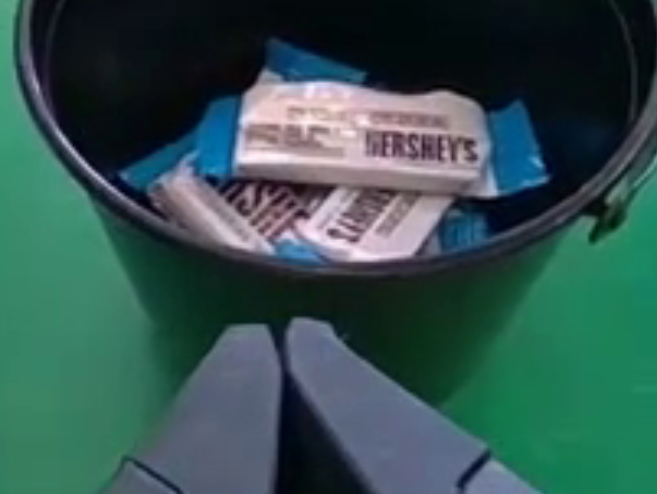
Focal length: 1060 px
What's the distance to the spot at pixel x=24, y=273 from the camera position in millimeters? Digits only. -> 334
Which one is less deep in the scene, the spot at pixel x=315, y=407 or the spot at pixel x=27, y=142? -> spot at pixel x=315, y=407
Compute the depth of the spot at pixel x=295, y=286 in camera coordinates. I need it in millimeters. Digits only. -> 208
